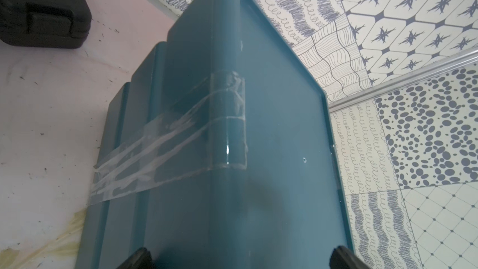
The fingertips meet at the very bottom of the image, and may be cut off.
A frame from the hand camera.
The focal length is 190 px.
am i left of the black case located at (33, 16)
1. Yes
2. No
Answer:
2.
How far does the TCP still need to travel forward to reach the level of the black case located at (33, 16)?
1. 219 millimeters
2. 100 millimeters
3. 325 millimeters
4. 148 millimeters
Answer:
4.
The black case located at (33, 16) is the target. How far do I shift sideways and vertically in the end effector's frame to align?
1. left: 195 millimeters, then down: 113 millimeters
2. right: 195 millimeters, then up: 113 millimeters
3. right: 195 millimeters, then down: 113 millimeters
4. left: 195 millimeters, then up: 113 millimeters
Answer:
4.
